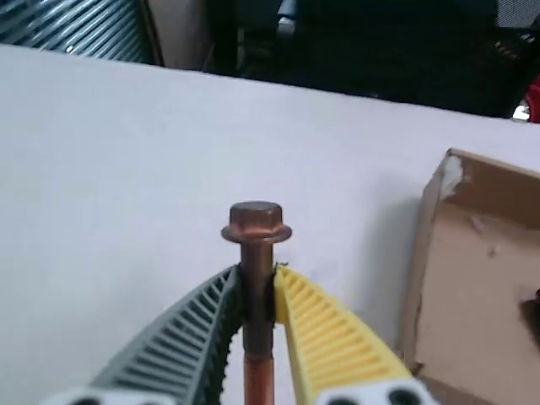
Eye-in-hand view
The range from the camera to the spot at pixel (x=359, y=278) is 23.2 cm.
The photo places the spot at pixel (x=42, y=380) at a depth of 17.6 cm.
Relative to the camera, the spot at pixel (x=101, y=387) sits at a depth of 7.7 cm.
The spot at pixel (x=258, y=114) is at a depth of 32.7 cm.
